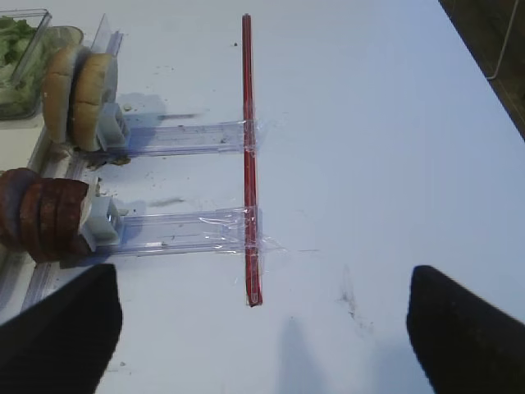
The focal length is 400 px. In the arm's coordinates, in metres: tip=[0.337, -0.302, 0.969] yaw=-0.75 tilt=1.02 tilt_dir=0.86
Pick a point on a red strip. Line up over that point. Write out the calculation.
Red strip: at (248, 156)
Spot straight below the gripper: (280, 392)
Gap right in the picture ≈ -0.023 m
Gap up in the picture ≈ 0.192 m
Picture right, in the arm's axes = (cos(yaw), sin(yaw)) = (cos(-0.75), sin(-0.75)) = (0.732, -0.682)
Picture up, in the arm's axes = (-sin(yaw), cos(yaw)) = (0.682, 0.732)
Move = gap right × picture right + gap up × picture up = -0.023 × (0.732, -0.682) + 0.192 × (0.682, 0.732) = (0.114, 0.156) m
New position = tip + move = (0.337, -0.302) + (0.114, 0.156) = (0.451, -0.146) m
Length of the move = √(0.114² + 0.156²) = 0.193 m
Lined up to begin with (within 0.02 m)? 0.193 ≥ 0.02, so no
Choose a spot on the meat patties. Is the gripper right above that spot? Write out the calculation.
Meat patties: at (41, 215)
Spot straight below the gripper: (280, 392)
Gap right in the picture ≈ -0.149 m
Gap up in the picture ≈ 0.094 m
Picture right, in the arm's axes = (cos(yaw), sin(yaw)) = (cos(-0.75), sin(-0.75)) = (0.732, -0.682)
Picture up, in the arm's axes = (-sin(yaw), cos(yaw)) = (0.682, 0.732)
Move = gap right × picture right + gap up × picture up = -0.149 × (0.732, -0.682) + 0.094 × (0.682, 0.732) = (-0.045, 0.170) m
New position = tip + move = (0.337, -0.302) + (-0.045, 0.170) = (0.292, -0.132) m
Length of the move = √((-0.045)² + 0.170²) = 0.176 m
Lined up (within 0.02 m)? 0.176 ≥ 0.02, so no
